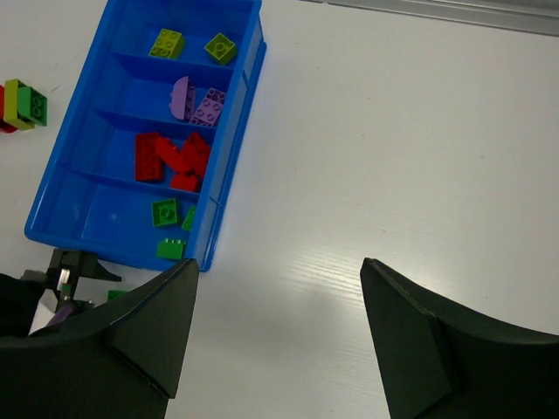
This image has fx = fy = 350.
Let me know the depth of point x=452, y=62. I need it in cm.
46.7 centimetres
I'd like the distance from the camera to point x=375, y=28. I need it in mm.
489 millimetres
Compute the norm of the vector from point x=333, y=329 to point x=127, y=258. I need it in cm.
24.5 centimetres
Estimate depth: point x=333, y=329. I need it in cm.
40.8 centimetres
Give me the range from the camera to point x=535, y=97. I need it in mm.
447 millimetres
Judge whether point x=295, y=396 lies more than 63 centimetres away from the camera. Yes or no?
No
